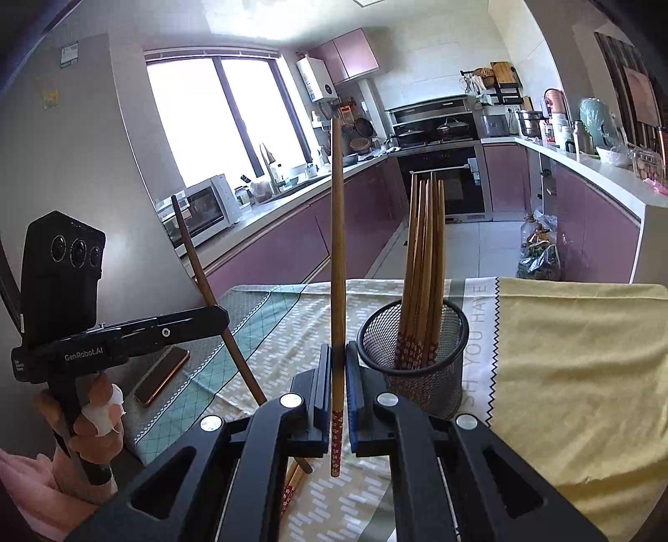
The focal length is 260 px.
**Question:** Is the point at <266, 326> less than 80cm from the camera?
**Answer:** yes

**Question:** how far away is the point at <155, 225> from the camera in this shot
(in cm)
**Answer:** Estimated at 55.9cm.

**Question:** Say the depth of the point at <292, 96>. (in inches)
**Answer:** Roughly 77.0in from the viewpoint.

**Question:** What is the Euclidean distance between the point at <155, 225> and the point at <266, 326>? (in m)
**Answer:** It comes to 0.456m.

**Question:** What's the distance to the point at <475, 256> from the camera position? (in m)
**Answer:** 1.682m from the camera.

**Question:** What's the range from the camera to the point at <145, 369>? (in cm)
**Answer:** I'd estimate 45.6cm.

